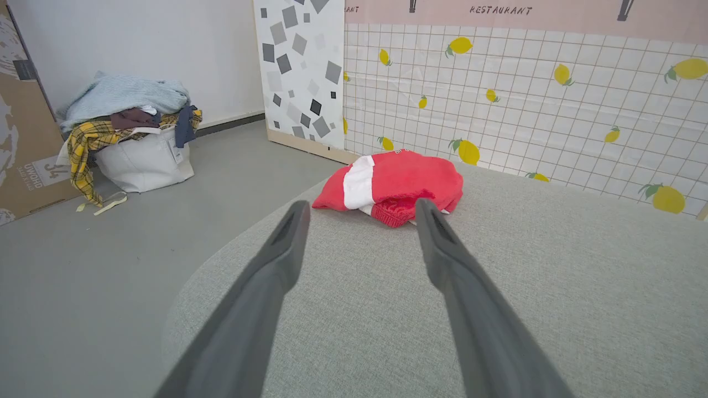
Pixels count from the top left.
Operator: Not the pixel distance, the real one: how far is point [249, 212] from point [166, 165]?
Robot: 465 mm
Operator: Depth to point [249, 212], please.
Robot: 1041 mm
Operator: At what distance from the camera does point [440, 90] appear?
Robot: 976 mm
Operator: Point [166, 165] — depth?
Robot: 1160 mm
